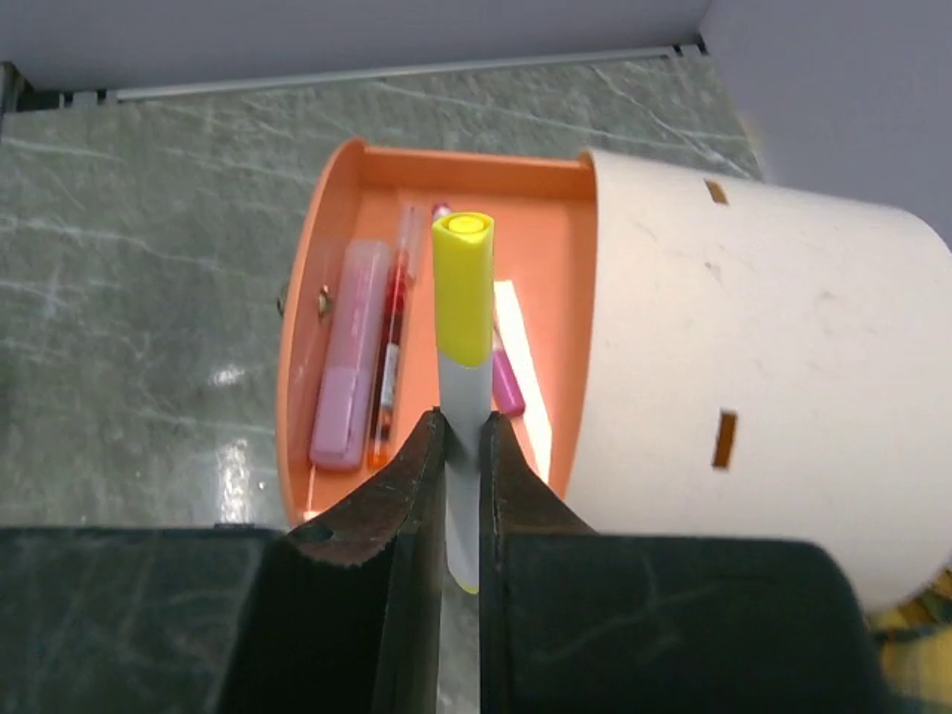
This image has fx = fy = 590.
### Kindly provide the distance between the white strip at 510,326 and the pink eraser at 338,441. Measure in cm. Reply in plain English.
Somewhere around 9.9 cm.

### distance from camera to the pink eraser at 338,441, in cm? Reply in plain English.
That's 25.6 cm.

